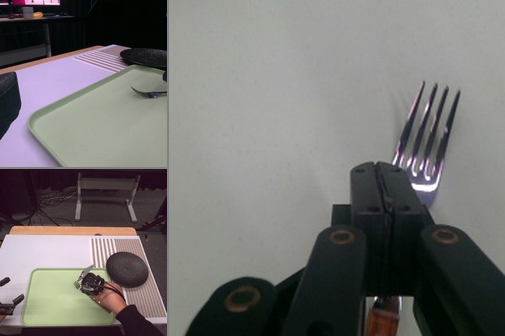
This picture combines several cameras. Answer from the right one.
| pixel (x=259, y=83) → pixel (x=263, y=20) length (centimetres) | 3.8 |
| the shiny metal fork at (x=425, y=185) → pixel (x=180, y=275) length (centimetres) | 12.6 |
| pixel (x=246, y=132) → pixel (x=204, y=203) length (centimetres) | 4.1 |
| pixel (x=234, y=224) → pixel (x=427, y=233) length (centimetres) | 10.8 |
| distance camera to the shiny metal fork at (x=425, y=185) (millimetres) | 150 |
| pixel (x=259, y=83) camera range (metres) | 0.164 |
